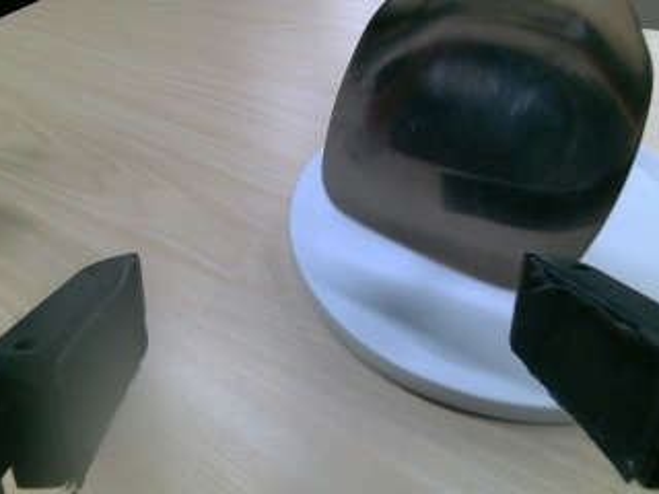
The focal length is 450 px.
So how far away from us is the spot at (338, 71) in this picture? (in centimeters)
about 36.8cm
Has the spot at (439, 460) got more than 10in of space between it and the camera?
no
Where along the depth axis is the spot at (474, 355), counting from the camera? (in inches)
about 7.3in
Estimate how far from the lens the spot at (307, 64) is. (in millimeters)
about 377mm
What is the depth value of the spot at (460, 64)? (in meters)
about 0.175m
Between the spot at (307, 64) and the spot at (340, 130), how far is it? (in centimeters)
about 18.9cm
